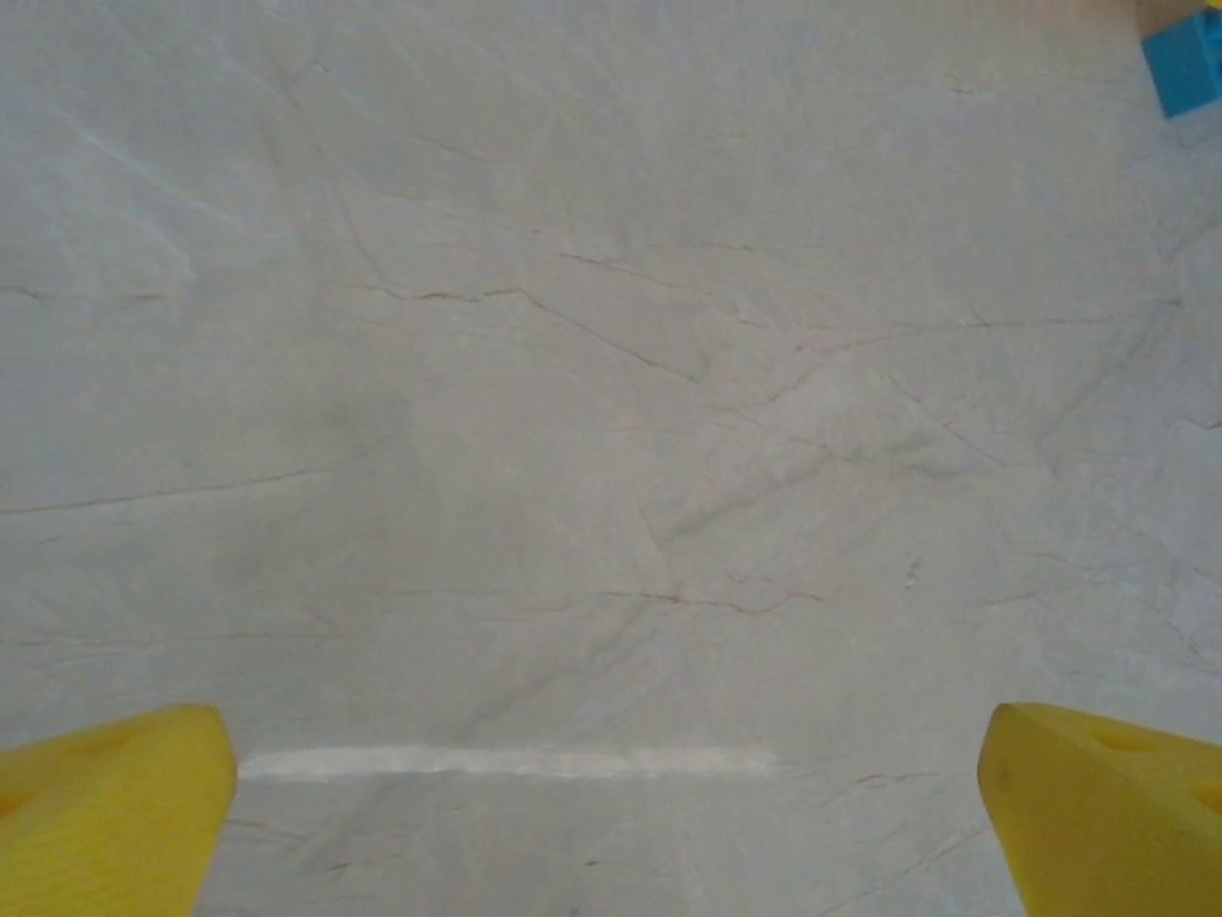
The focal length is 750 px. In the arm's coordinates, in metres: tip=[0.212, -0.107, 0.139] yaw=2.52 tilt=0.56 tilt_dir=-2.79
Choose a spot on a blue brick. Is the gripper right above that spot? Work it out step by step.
Blue brick: at (1186, 52)
Going straight down, the gripper lands at: (455, 588)
Error right in the picture ≈ 0.260 m
Error up in the picture ≈ 0.183 m
Picture right, in the arm's axes = (cos(yaw), sin(yaw)) = (cos(2.52), sin(2.52)) = (-0.813, 0.582)
Picture up, in the arm's axes = (-sin(yaw), cos(yaw)) = (-0.582, -0.813)
Move = error right × picture right + error up × picture up = 0.260 × (-0.813, 0.582) + 0.183 × (-0.582, -0.813) = (-0.318, 0.003) m
New position = tip + move = (0.212, -0.107) + (-0.318, 0.003) = (-0.106, -0.104) m
Distance to move = √((-0.318)² + 0.003²) = 0.318 m
Lined up (within 0.02 m)? 0.318 ≥ 0.02, so no
